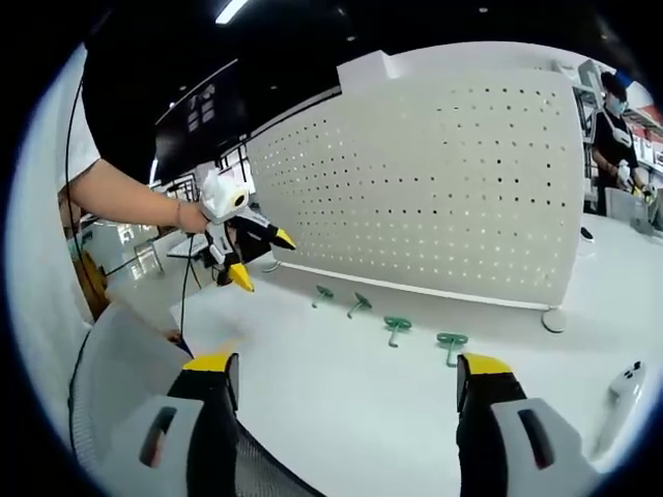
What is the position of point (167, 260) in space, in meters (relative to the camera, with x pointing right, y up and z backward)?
(-3.327, -0.115, -3.141)

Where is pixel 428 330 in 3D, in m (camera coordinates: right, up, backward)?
(0.126, -0.114, -0.295)

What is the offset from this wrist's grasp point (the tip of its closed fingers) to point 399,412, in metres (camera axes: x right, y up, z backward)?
(0.049, -0.117, -0.059)

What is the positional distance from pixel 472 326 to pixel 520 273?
11.4 cm

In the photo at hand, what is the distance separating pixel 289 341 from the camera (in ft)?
1.085

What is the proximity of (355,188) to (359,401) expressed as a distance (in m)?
0.333

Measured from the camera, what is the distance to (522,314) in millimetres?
258

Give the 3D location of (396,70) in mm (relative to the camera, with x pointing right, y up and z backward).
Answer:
(678, 2375, -2029)

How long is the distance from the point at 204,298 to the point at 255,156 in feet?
1.366

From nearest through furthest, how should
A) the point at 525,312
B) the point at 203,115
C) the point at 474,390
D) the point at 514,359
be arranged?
the point at 474,390
the point at 514,359
the point at 525,312
the point at 203,115

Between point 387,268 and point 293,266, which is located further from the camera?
point 293,266

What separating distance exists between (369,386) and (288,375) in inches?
4.44

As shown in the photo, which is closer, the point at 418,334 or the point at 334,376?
the point at 334,376

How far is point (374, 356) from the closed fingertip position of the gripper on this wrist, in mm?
172

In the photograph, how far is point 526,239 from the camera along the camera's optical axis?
0.773ft

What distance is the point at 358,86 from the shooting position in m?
2.296

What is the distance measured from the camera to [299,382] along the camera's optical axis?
249 millimetres

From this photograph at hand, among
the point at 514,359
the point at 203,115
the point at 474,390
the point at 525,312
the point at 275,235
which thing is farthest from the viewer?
the point at 203,115

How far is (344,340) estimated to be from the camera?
1.032 feet

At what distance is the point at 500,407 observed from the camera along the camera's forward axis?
47 millimetres

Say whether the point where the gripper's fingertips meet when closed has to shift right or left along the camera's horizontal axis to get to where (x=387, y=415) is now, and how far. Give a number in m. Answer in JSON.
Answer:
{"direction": "right", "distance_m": 0.036}

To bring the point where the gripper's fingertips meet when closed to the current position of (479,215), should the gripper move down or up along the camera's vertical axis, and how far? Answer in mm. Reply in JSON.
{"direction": "up", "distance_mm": 111}

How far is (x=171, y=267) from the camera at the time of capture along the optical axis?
3.112 metres

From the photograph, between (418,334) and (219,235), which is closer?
(418,334)

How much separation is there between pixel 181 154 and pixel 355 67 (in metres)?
2.729

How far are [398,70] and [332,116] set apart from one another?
2809 millimetres

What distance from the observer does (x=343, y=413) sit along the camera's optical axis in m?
0.199
